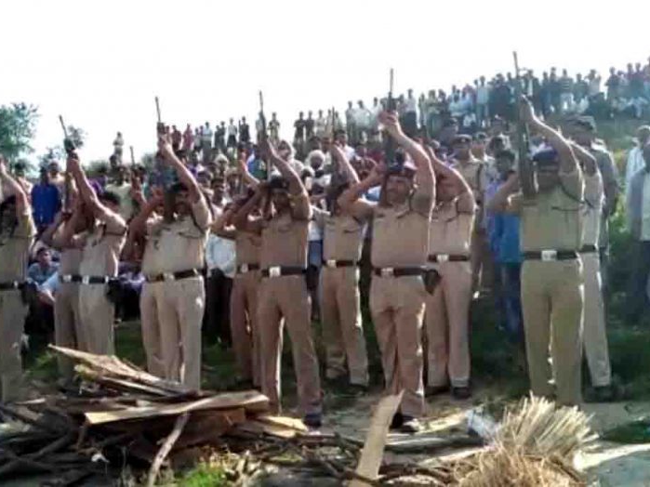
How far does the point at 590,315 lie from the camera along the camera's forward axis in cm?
1191

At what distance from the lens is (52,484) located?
829 centimetres

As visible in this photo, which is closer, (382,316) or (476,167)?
(382,316)

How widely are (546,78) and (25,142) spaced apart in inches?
639

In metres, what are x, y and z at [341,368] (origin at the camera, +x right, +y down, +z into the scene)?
(0.18, 1.37, 13.58)

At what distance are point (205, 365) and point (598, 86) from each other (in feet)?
54.4

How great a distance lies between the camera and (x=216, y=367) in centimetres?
1459

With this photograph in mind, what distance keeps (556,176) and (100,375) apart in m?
3.91

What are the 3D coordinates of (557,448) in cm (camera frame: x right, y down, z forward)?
(143, 126, 768)

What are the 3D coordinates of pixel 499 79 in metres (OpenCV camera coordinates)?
(3.66, -3.44, 26.19)

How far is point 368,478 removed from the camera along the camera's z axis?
7574 millimetres

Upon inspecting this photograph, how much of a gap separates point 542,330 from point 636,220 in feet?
14.5

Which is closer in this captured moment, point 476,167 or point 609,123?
point 476,167

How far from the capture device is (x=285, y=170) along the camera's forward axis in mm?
10994

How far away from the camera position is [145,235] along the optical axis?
12.3 m

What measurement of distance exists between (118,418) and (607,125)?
20494 millimetres

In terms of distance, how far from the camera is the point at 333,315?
1322 centimetres

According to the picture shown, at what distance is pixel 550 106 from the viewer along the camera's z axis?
25970 millimetres

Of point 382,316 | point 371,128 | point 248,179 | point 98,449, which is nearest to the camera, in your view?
point 98,449

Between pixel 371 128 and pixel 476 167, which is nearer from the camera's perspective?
pixel 476 167

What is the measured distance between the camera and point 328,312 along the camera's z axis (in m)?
13.2

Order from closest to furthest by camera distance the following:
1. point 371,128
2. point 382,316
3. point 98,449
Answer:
point 98,449 < point 382,316 < point 371,128

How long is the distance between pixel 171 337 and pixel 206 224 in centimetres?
118
